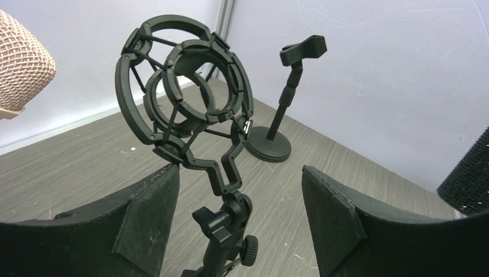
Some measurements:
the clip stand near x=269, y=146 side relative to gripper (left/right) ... right
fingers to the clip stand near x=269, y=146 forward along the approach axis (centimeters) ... 24.6
